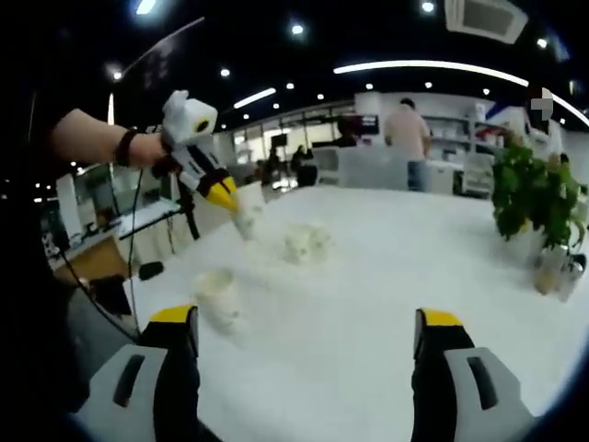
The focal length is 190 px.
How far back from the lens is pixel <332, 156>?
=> 7.2 feet
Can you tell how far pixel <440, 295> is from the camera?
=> 1.0 feet
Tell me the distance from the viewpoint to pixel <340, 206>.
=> 2.8 feet
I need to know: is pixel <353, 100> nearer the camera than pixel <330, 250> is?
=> no
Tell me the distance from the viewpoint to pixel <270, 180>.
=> 19.4 feet
